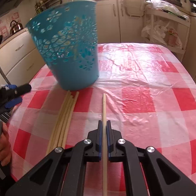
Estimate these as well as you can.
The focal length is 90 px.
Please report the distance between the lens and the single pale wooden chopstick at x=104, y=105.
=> About 152 millimetres.
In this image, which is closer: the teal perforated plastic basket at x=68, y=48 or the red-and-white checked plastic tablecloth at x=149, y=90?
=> The teal perforated plastic basket.
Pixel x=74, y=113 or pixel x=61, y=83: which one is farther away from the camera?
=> Pixel x=61, y=83.
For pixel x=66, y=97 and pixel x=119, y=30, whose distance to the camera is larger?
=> Pixel x=119, y=30.
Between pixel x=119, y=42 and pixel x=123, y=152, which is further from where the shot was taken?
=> Pixel x=119, y=42.
